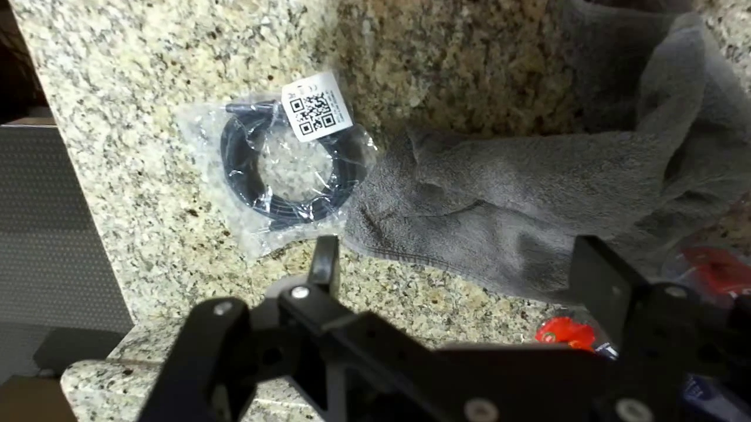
**Question:** Ignore everything else; how wide is the white label?
A: 0.051 m
B: 0.021 m
C: 0.033 m
D: 0.080 m
**Answer:** A

**Question:** Distance from the gray towel near (528, 181) to the white label near (317, 107)?
A: 0.713 m
B: 0.093 m
C: 0.361 m
D: 0.183 m
**Answer:** D

**Question:** I'm trying to tell which is farther from the camera, the tabletop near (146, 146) or the white label.
A: the white label
B: the tabletop
**Answer:** B

